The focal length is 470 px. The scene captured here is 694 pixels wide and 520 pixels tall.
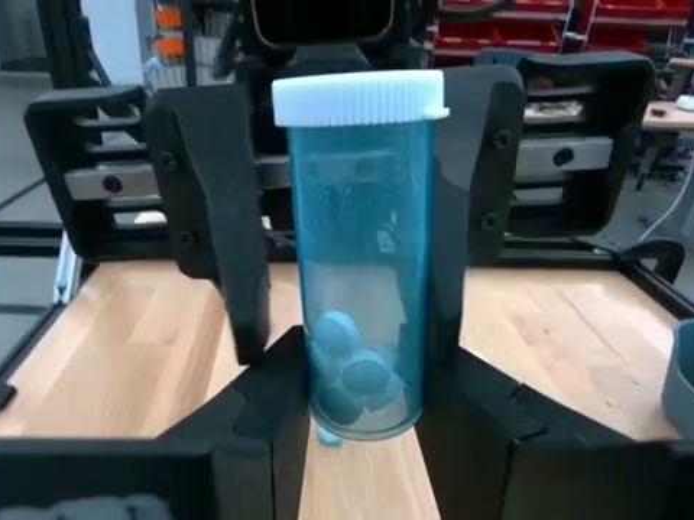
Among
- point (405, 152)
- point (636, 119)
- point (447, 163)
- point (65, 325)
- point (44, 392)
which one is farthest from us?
point (65, 325)

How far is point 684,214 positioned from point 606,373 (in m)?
3.014

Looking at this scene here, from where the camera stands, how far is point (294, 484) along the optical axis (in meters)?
0.076

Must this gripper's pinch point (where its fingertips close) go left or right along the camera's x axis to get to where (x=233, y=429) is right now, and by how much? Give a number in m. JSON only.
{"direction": "left", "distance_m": 0.016}

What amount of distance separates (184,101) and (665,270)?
0.750 meters

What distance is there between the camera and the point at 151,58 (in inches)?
94.85

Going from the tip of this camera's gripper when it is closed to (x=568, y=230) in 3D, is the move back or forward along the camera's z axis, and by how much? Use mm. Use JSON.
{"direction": "forward", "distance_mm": 57}

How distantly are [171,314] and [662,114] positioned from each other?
277.8 centimetres

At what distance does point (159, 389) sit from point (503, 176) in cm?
37.5

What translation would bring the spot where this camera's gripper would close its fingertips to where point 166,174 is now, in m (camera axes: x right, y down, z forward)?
(-0.053, -0.044, 0.020)

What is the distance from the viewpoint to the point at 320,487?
1.111ft

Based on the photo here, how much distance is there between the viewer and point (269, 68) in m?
0.151

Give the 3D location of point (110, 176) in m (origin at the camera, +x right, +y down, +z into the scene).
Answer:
(-0.077, -0.027, 0.146)

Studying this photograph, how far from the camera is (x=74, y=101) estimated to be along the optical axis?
132 millimetres

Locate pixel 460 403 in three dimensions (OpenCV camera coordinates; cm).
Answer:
(1.7, 2.2, 7.4)

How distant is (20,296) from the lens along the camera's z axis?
1948 mm

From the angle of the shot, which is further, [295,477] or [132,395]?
[132,395]

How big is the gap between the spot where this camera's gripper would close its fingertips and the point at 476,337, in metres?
0.440

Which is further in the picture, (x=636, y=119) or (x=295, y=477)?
(x=636, y=119)

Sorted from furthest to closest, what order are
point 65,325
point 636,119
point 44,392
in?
point 65,325
point 44,392
point 636,119

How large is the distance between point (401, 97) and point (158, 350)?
0.450 meters

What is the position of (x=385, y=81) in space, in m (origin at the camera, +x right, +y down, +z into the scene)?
(0.005, -0.026, 0.069)

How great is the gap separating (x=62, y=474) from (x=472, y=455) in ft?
0.184

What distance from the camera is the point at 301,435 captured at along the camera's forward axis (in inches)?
3.32

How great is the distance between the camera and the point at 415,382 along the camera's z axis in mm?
90

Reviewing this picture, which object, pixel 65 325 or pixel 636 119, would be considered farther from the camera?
pixel 65 325

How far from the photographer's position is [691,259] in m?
2.794
